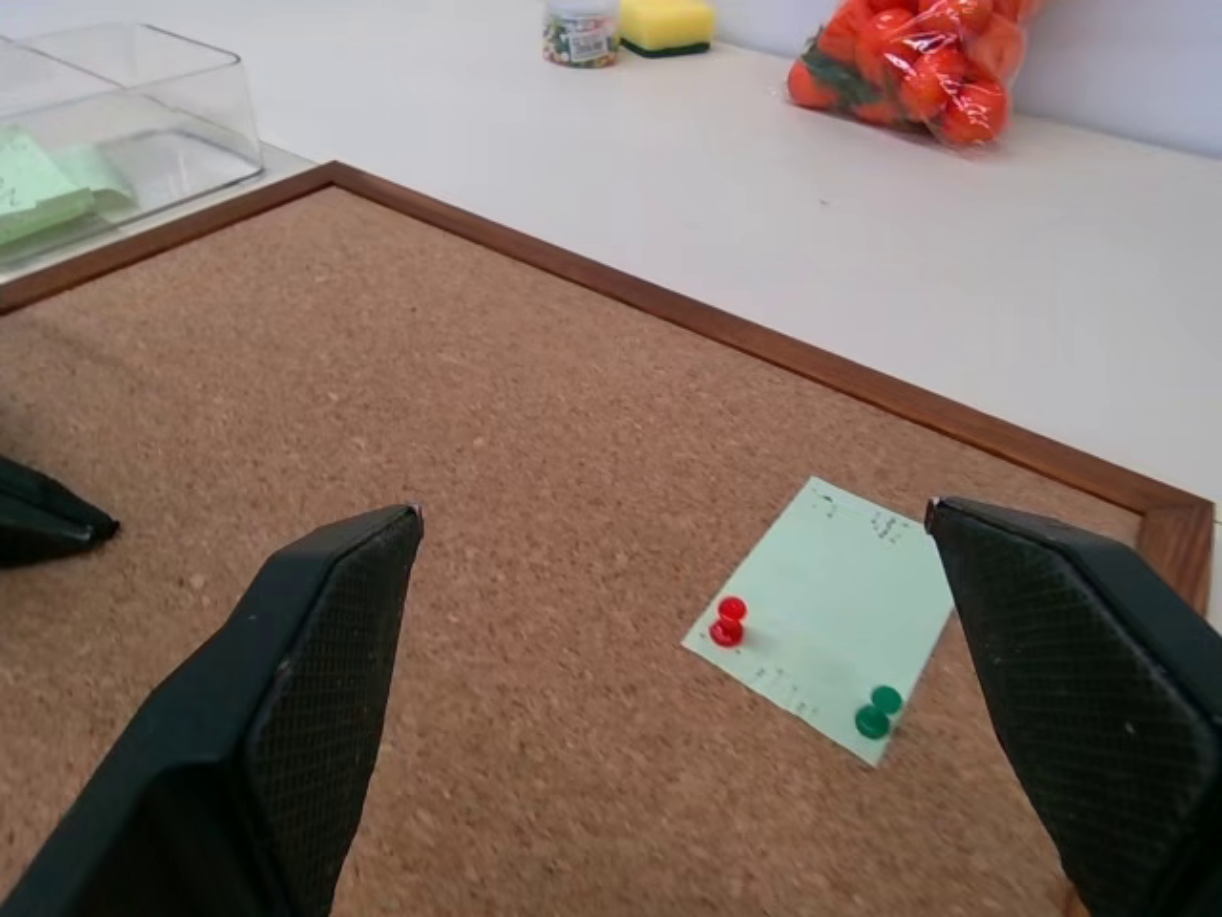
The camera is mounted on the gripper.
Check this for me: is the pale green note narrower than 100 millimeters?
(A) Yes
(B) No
A
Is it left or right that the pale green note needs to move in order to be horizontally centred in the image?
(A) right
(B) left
B
